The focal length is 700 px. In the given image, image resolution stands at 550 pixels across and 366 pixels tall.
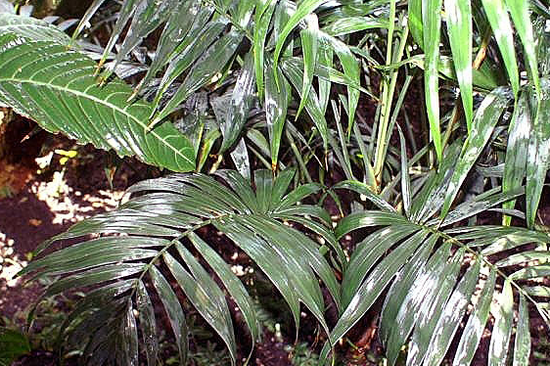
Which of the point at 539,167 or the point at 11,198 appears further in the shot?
the point at 11,198

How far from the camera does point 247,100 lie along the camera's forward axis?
110 centimetres

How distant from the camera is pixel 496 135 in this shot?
1.09 m

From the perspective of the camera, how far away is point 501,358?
933 millimetres

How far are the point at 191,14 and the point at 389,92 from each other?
13.4 inches

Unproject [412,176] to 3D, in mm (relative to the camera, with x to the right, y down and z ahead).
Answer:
(259, -12, 1302)

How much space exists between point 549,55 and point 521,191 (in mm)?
223

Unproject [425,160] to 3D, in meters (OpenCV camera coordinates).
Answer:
(0.33, -0.05, 1.51)

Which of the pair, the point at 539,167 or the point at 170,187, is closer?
the point at 539,167

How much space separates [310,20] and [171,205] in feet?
1.15

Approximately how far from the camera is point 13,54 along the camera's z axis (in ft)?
3.41

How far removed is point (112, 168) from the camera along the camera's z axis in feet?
5.01

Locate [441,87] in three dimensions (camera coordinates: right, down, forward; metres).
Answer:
(0.29, -0.17, 1.20)

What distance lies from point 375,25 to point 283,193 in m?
0.31

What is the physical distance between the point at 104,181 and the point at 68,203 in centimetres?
13

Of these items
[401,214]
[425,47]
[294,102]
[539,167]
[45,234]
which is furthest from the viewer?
[45,234]

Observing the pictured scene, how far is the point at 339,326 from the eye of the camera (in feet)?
3.14

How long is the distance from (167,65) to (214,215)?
321 millimetres

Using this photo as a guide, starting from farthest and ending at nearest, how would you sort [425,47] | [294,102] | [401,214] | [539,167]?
[294,102] → [401,214] → [539,167] → [425,47]

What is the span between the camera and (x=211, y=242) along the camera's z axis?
2.06 m

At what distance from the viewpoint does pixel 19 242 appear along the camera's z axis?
2.05 m

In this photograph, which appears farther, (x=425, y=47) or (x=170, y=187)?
(x=170, y=187)

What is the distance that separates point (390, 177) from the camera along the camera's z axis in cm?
145
